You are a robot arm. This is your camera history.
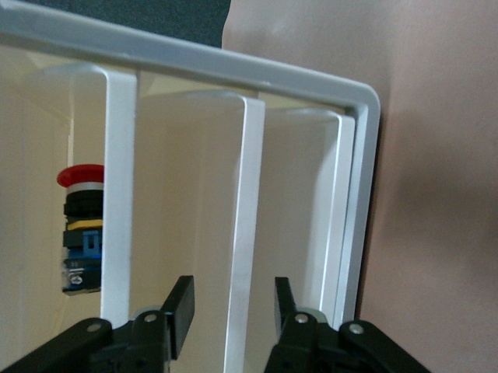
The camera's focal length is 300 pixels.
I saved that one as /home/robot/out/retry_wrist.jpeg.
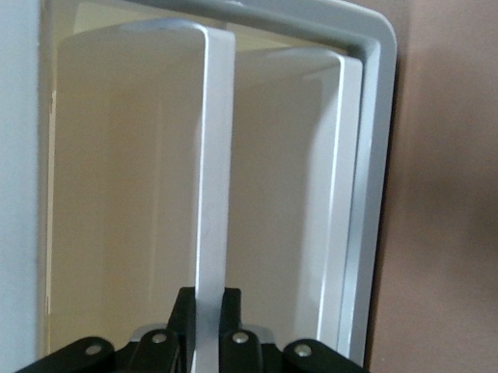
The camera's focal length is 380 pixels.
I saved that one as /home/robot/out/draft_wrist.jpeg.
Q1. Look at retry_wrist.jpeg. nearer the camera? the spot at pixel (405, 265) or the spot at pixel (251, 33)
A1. The spot at pixel (405, 265) sits closer.

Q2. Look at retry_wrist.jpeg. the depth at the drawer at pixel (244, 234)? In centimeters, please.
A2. That's 16.8 cm.

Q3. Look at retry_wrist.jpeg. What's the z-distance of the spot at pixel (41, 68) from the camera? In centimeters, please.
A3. Around 14.3 cm.

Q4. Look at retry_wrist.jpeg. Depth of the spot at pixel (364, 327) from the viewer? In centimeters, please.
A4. Approximately 10.8 cm.

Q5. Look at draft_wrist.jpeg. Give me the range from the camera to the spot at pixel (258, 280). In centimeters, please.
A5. It's roughly 22.7 cm from the lens.

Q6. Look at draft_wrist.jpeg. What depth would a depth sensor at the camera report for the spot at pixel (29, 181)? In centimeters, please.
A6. Its depth is about 11.1 cm.

